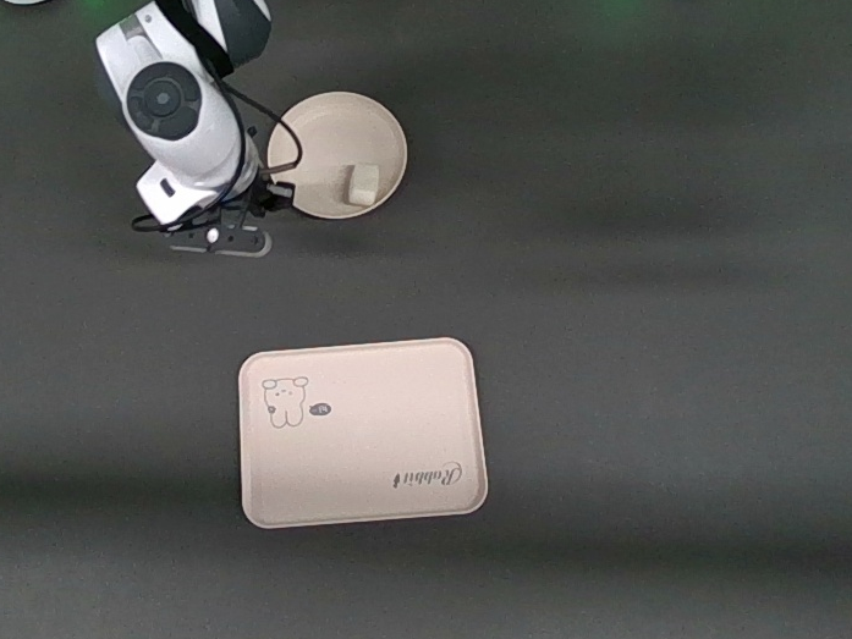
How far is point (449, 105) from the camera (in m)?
1.173
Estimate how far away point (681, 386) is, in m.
1.014
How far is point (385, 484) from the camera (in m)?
0.990
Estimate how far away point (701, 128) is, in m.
1.141
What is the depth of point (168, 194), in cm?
83.0
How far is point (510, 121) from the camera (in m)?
1.161
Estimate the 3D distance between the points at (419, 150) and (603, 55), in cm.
31.7
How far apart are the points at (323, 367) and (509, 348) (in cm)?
24.5
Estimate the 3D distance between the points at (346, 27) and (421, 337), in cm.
49.0
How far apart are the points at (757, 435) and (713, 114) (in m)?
0.450
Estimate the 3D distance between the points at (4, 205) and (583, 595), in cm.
92.3
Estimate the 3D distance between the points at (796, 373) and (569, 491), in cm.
33.2
